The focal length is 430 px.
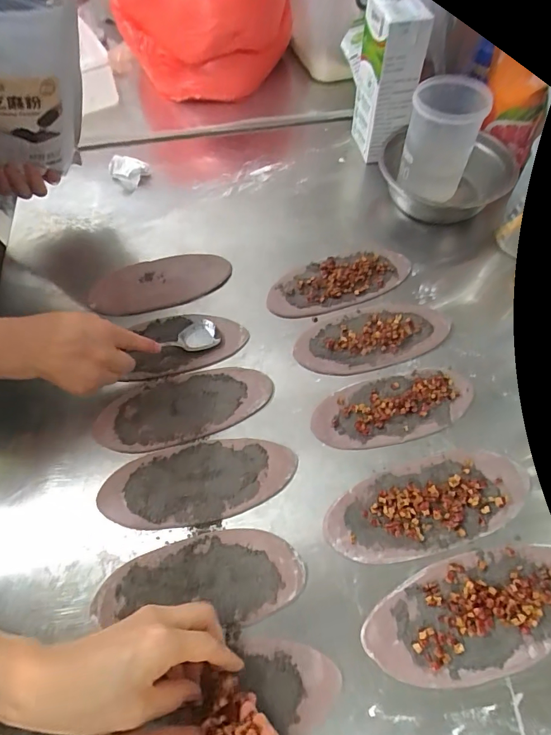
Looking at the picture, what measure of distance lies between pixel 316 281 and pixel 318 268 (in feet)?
0.084

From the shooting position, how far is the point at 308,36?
0.775 meters

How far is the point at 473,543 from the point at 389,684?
0.144 meters

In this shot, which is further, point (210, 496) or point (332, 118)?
point (332, 118)

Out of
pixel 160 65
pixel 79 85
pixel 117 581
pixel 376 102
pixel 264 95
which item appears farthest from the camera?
pixel 264 95

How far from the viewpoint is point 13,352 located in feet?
1.296

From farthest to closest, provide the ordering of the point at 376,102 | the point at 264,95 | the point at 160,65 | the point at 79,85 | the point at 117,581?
the point at 264,95, the point at 160,65, the point at 376,102, the point at 79,85, the point at 117,581

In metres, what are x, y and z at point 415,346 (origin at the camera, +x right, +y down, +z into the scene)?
(0.170, -0.025, 0.515)

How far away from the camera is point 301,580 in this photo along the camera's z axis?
1.299 feet

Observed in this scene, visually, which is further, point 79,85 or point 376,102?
point 376,102

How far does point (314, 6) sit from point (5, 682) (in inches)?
38.00

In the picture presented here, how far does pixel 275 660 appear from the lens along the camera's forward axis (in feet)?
1.203

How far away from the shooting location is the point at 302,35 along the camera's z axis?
777 millimetres

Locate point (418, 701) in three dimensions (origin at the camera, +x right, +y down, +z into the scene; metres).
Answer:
(0.119, 0.276, 0.352)

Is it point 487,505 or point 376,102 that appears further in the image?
point 376,102

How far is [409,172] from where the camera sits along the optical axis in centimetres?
62.4

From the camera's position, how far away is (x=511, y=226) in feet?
1.875

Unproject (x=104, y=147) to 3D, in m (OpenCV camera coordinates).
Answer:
(-0.294, -0.379, 0.733)

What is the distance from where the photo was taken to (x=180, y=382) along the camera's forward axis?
49.8 centimetres

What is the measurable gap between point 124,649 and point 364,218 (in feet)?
2.097

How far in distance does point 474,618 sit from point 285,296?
398 millimetres

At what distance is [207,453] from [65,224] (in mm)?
435

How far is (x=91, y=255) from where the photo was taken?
0.647 meters
